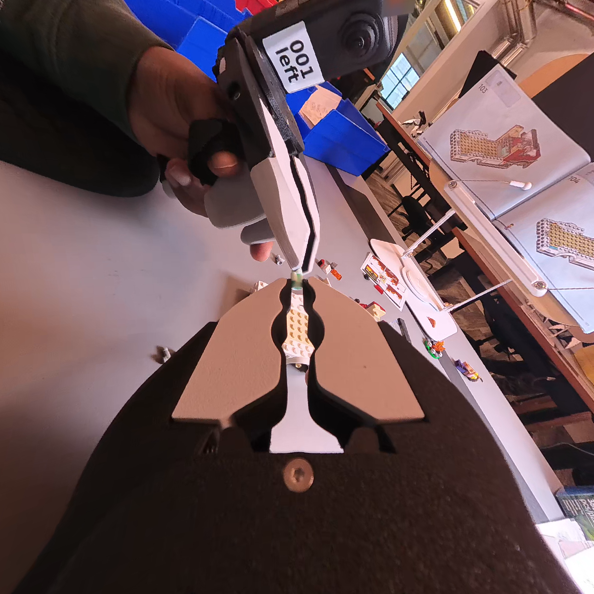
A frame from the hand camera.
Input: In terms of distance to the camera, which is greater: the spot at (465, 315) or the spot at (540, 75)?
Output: spot at (465, 315)
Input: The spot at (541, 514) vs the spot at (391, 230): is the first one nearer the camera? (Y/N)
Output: Y
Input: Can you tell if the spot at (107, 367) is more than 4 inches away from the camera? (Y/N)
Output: Y
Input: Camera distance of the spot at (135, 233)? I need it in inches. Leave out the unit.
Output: 7.8
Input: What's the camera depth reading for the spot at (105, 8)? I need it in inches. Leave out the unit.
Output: 6.3
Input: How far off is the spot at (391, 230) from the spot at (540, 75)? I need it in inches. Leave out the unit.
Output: 13.2
